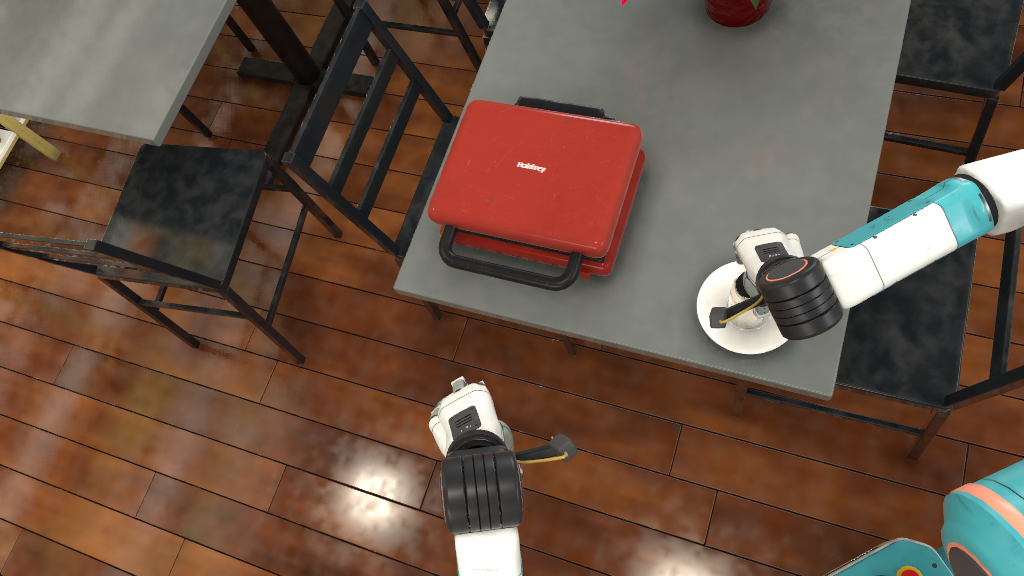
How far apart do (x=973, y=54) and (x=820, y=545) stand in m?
1.080

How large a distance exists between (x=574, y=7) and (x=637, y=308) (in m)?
0.615

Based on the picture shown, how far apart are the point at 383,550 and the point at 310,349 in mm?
590

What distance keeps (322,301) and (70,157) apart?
115.0 cm

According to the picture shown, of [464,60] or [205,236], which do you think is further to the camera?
[464,60]

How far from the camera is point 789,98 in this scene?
1287 mm

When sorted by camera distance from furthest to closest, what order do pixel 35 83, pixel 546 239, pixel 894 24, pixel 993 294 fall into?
pixel 993 294 → pixel 35 83 → pixel 894 24 → pixel 546 239

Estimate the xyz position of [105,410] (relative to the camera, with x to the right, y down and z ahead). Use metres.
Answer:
(-1.168, 0.352, 2.225)

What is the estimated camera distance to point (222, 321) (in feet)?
7.390

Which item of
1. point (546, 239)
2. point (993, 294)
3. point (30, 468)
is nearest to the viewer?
point (546, 239)

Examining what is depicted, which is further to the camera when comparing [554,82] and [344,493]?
[344,493]

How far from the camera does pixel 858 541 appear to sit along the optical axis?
5.553ft

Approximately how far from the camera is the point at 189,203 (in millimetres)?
1860

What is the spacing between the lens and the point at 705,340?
1.166 metres

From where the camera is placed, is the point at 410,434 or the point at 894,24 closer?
the point at 894,24

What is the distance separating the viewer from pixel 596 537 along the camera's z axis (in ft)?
5.943

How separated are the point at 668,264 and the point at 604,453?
789 mm

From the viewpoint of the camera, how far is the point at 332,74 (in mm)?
1436

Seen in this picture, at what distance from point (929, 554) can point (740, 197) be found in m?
0.805

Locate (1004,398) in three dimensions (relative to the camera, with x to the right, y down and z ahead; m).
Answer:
(1.104, 0.248, 1.736)

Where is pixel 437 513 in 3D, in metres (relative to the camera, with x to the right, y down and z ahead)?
(-0.184, 0.556, 1.911)

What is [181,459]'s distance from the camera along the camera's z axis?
6.940 ft

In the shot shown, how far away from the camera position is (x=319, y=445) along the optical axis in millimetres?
2045
